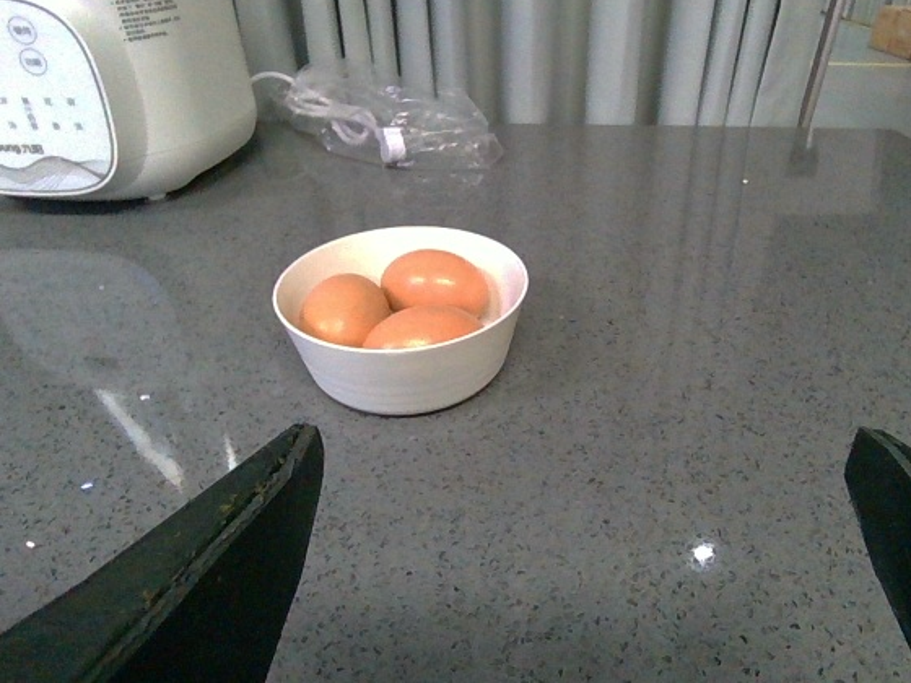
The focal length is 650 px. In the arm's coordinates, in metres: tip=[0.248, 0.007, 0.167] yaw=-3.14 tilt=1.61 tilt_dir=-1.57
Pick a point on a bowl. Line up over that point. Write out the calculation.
Bowl: at (401, 373)
Where the gripper would land: below the image
Offset right in the image ~ -0.060 m
Offset up in the image ~ 0.145 m
Image right, in the arm's axes = (cos(yaw), sin(yaw)) = (cos(-3.14), sin(-3.14)) = (-1.000, -0.002)
Image up, in the arm's axes = (-sin(yaw), cos(yaw)) = (0.002, -1.000)
Move = offset right * image right + offset up * image up = -0.060 * (-1.000, -0.002) + 0.145 * (0.002, -1.000) = (0.060, -0.145) m
New position = tip + move = (0.248, 0.007) + (0.060, -0.145) = (0.308, -0.138) m
Distance to move = sqrt(0.060**2 + (-0.145)**2) = 0.157 m
Lined up before moving (within 0.02 m)? 0.157 >= 0.02, so no
